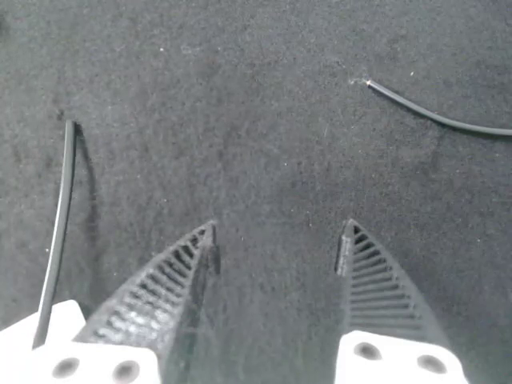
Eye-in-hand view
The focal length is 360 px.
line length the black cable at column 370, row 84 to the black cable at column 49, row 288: 0.181 metres
